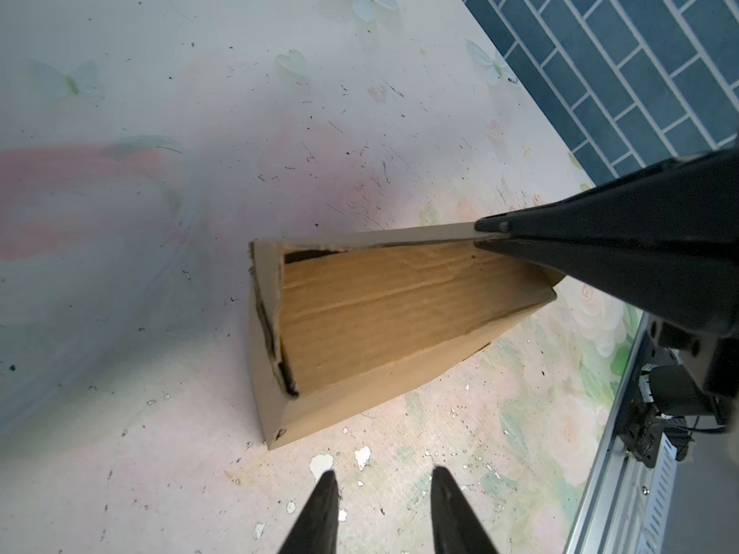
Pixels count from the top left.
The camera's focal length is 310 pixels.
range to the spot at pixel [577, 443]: 34.8 centimeters
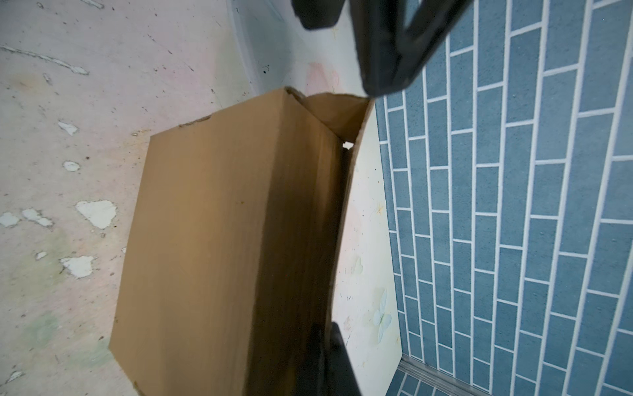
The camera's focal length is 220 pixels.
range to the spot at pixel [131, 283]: 15.7 centimeters
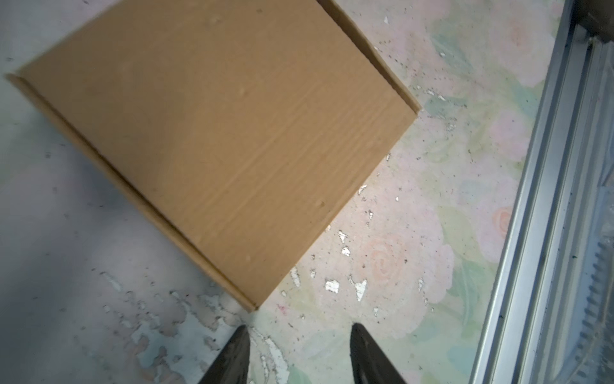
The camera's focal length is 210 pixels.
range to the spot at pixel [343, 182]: 12.7 centimeters
